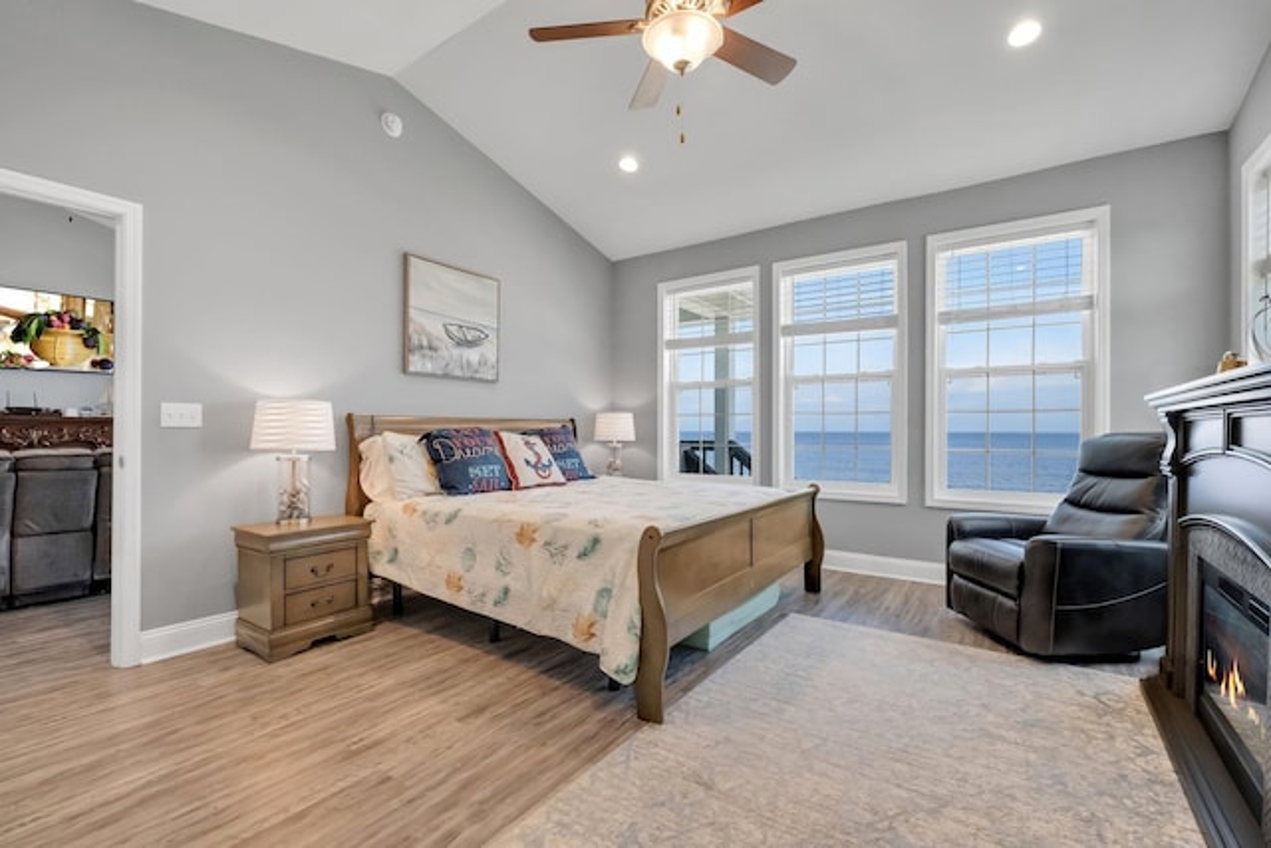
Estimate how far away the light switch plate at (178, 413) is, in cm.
296.7
